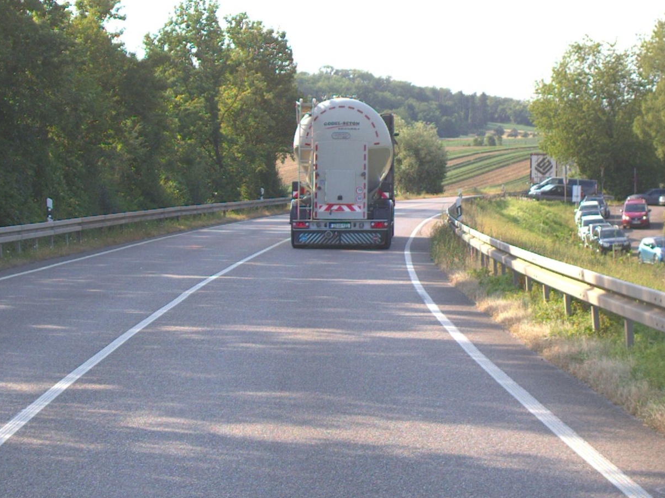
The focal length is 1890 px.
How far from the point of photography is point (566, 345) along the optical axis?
18.5 meters

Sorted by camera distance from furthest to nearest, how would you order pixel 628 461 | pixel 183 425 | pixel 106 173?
pixel 106 173
pixel 183 425
pixel 628 461

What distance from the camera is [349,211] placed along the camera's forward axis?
46.7 meters

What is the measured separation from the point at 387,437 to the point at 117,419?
1.93m

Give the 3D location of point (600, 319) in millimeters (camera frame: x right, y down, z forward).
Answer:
(2836, 744, 20223)

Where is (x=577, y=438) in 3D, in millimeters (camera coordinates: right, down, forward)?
(1567, 1206, 12194)

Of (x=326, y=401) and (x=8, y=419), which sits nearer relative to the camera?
(x=8, y=419)

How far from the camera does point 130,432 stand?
1220cm

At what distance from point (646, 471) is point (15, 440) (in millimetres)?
3838

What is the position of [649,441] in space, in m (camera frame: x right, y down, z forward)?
(2.02, 1.22, 12.19)

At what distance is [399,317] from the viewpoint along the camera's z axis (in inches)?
926

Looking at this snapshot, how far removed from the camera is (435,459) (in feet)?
36.4

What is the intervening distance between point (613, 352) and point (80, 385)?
16.5 ft

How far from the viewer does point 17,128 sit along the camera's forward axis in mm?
52444

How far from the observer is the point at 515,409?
1375 centimetres

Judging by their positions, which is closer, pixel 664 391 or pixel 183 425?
pixel 183 425

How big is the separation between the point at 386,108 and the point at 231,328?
26342 millimetres

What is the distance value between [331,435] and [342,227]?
34626mm

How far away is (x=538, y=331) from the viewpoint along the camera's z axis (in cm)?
2051

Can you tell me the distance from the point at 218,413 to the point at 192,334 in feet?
23.6

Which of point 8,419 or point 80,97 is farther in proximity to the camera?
point 80,97

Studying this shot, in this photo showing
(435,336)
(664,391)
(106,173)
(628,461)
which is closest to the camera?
(628,461)

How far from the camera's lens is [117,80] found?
63.6m
